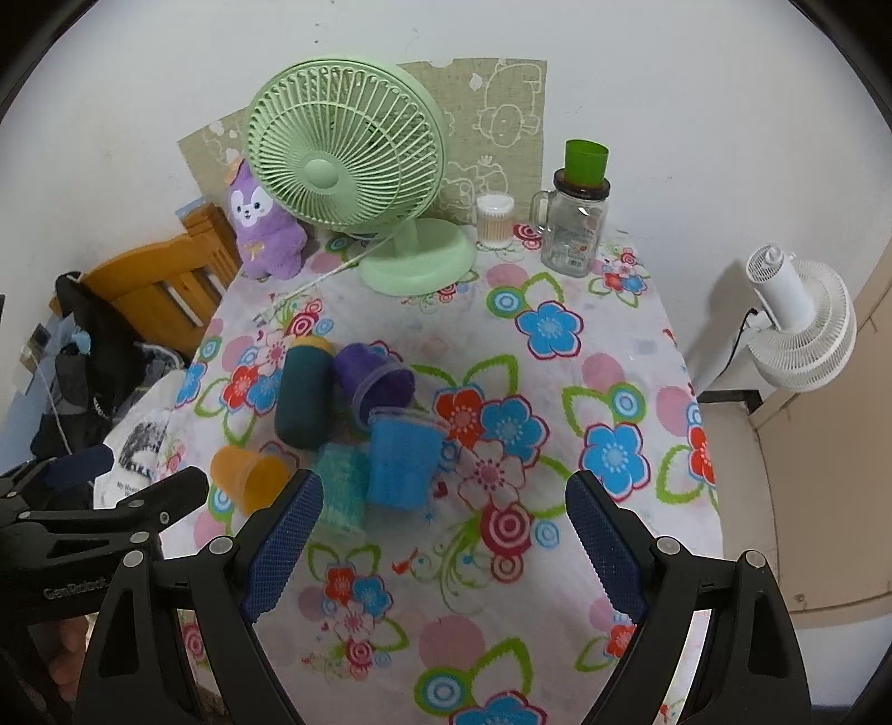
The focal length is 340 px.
[request] Determine the physical width of the light blue cup near [407, 439]. Answer in cm. No need to be exact.
[reply] 6 cm
[request] i need the depth for the green desk fan
Answer in cm. No need to be exact.
[reply] 24 cm
[request] Based on this photo, what's the distance between the light blue cup near [407, 439] and the green desk fan near [345, 144]? Answer in cm. No need to be exact.
[reply] 26 cm
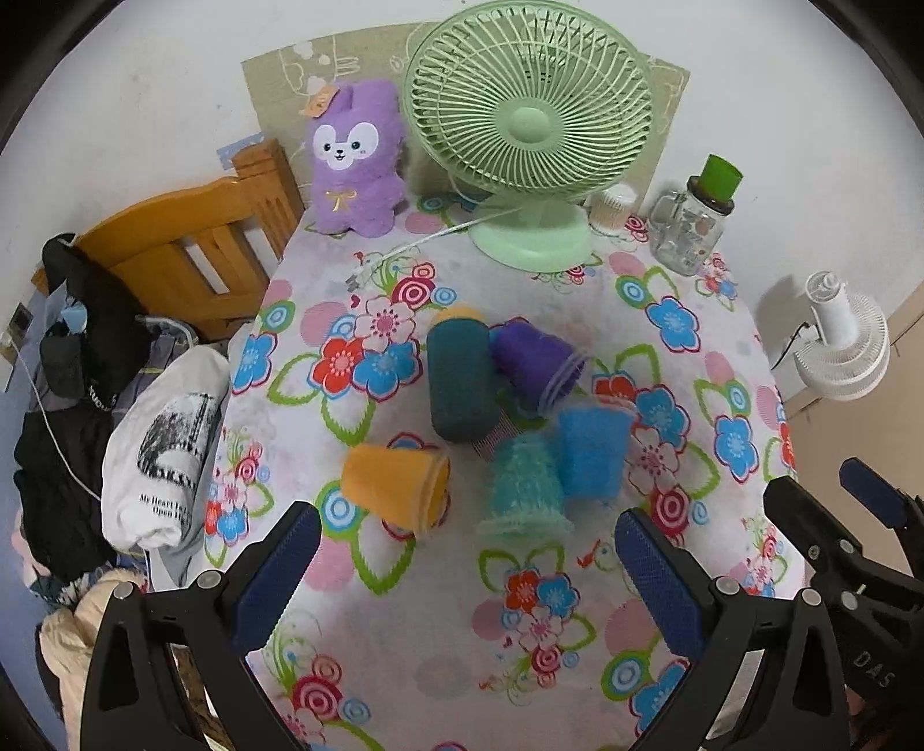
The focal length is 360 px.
[request] Determine the physical width of the purple cup. Answer in cm. No need to be exact.
[reply] 6 cm
[request] i need the depth for the small cotton-swab jar
Answer in cm. No need to be exact.
[reply] 41 cm
[request] Based on this photo, what's the distance between the small cotton-swab jar near [614, 204] and the green desk fan near [531, 100]? Answer in cm. No need to be exact.
[reply] 28 cm
